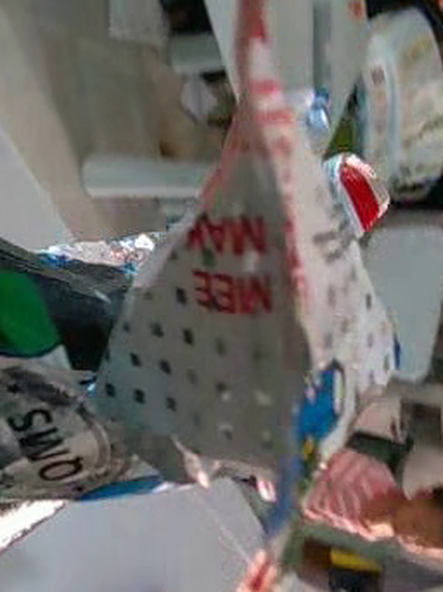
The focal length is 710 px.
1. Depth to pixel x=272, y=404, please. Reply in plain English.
The picture puts pixel x=272, y=404 at a depth of 2.7 in.
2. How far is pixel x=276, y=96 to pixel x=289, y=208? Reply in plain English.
The actual distance between pixel x=276, y=96 and pixel x=289, y=208 is close to 0.4 in.
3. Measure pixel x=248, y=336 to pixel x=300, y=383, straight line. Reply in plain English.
The Euclidean distance from pixel x=248, y=336 to pixel x=300, y=383 measures 0.3 in.
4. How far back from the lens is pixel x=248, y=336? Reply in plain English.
Relative to the camera, pixel x=248, y=336 sits at a depth of 2.7 in.
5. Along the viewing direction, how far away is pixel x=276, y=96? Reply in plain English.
The camera sees pixel x=276, y=96 at a depth of 2.7 in.
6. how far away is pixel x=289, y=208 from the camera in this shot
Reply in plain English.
Looking through the camera, pixel x=289, y=208 is about 2.6 in away.
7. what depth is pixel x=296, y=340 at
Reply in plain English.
Measured from the camera, pixel x=296, y=340 is 2.6 in away.
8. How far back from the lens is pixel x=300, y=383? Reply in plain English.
The camera is separated from pixel x=300, y=383 by 2.6 in.
